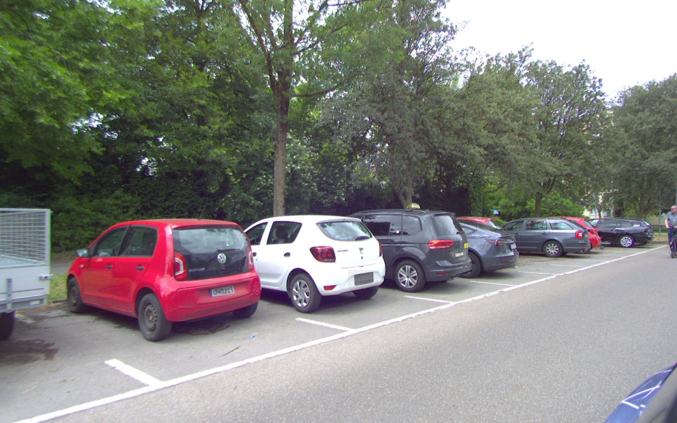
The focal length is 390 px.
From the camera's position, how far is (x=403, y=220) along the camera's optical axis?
26.8ft

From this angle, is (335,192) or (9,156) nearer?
(9,156)

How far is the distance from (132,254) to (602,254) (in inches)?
649

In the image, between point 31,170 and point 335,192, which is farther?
point 335,192

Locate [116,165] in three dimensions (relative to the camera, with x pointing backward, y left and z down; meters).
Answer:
(-14.81, 8.69, -1.72)

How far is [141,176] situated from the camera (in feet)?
52.6

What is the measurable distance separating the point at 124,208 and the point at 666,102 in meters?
29.8

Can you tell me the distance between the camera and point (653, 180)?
25.7m

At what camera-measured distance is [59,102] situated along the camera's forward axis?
1029 cm

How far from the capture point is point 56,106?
10.2m

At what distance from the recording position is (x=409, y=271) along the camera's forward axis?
312 inches

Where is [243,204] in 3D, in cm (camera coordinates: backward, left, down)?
(-1664, 410, -32)

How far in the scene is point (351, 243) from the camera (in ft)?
20.6

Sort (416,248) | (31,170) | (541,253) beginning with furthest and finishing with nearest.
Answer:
(541,253)
(31,170)
(416,248)

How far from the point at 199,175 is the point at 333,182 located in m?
6.66

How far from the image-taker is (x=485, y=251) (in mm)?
9528

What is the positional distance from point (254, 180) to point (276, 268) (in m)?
10.5

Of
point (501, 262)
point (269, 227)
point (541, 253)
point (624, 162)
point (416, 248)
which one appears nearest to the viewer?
point (269, 227)

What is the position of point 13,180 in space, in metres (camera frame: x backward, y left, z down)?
(-12.66, 10.98, -1.00)

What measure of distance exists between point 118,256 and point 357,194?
16.8 m

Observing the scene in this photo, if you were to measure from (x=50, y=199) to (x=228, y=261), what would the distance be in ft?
35.2

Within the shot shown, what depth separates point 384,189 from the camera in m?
23.1

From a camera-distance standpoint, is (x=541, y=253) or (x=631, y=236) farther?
(x=631, y=236)
